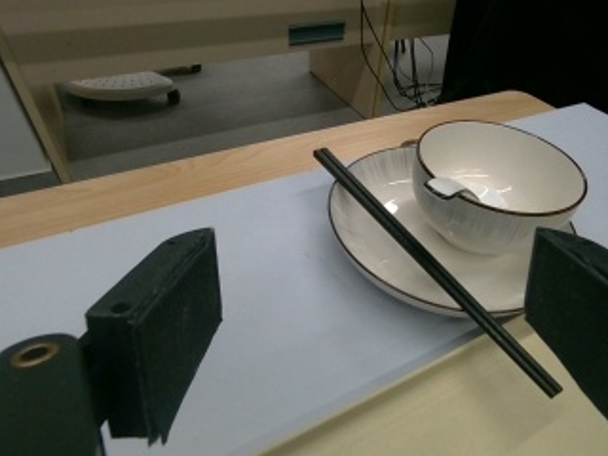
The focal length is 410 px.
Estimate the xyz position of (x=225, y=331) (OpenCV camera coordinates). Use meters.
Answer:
(-0.048, 0.063, 0.256)

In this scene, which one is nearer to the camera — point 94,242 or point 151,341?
point 151,341

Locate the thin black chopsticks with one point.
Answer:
(432,259)

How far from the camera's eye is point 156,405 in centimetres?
7.1

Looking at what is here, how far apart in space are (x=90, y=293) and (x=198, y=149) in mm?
1262

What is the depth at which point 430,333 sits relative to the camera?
0.836 ft

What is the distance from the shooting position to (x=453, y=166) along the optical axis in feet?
1.03

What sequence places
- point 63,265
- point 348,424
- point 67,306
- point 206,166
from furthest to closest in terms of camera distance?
point 206,166, point 63,265, point 67,306, point 348,424

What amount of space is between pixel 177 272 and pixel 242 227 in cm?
24.7

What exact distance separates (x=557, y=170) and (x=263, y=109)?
1.53 metres

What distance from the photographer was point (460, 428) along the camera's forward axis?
0.687ft

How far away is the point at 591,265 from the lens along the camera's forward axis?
0.245 ft

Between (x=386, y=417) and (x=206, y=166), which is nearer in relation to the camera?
(x=386, y=417)

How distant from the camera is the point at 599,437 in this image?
205 mm

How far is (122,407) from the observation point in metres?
0.07

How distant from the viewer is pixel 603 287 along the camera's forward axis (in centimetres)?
7.0

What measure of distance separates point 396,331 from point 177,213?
7.61 inches

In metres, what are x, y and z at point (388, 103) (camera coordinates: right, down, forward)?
(0.343, -0.501, 1.641)
